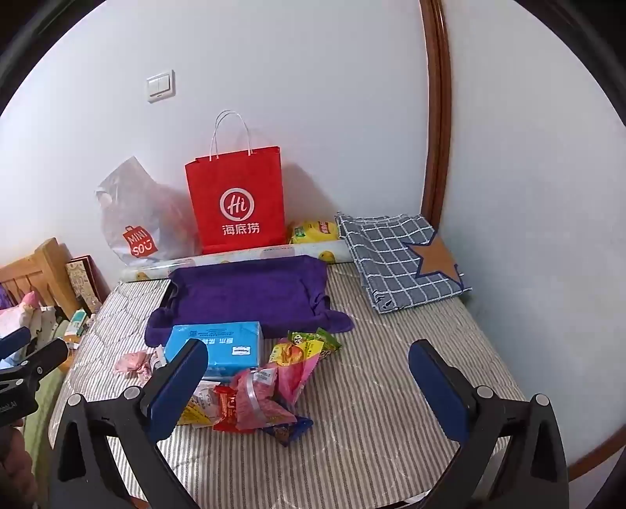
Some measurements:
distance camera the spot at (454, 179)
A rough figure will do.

Approximately 58 centimetres.

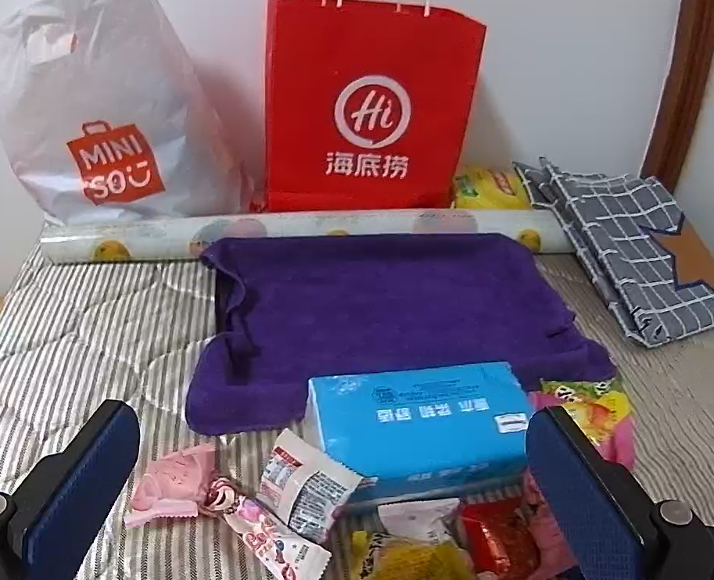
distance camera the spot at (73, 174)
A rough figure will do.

Approximately 44 centimetres.

